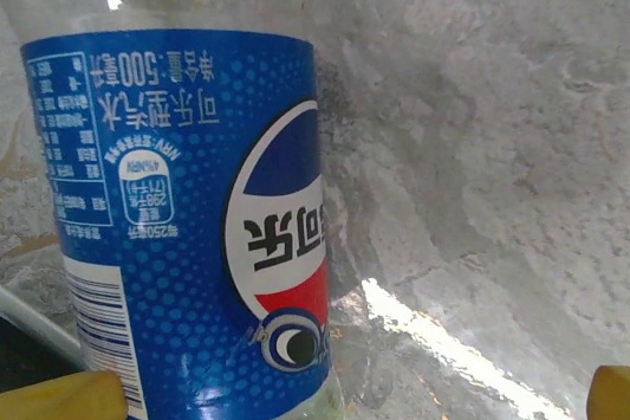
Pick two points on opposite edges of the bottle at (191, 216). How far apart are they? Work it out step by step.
Physical size: about 5.3 cm
Opposite edges: (57, 227), (323, 207)
Apparent size = sqrt((323 - 57)^2 + (227 - 207)^2) = 267 px
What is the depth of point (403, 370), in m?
0.145
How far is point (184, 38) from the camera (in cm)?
7.7
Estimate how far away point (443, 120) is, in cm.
12.6
